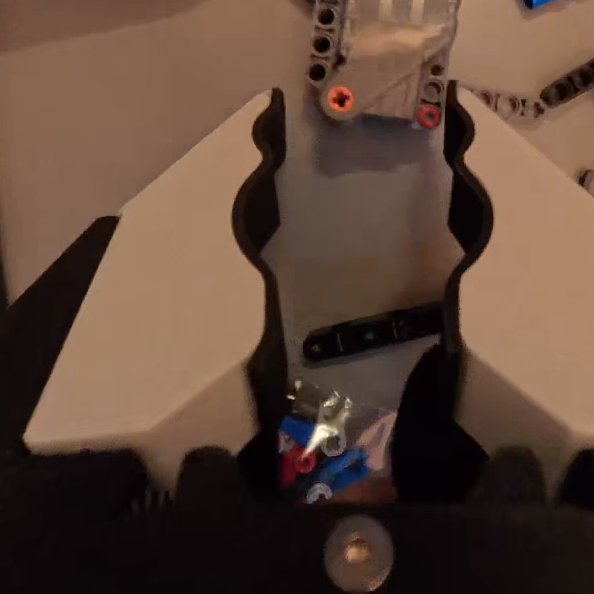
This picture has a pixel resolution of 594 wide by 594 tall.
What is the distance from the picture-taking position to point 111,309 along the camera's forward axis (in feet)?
0.270

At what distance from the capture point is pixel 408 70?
143 millimetres

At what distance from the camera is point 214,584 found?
0.184 ft

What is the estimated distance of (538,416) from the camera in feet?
0.221

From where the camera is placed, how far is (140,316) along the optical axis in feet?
0.266

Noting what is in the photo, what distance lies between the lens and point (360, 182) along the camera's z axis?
0.173 m

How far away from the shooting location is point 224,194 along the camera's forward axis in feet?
0.319

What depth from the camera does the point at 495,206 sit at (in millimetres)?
91

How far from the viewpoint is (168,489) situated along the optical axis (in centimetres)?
7.6

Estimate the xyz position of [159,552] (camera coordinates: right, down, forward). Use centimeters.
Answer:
(-1.1, 2.0, 5.8)
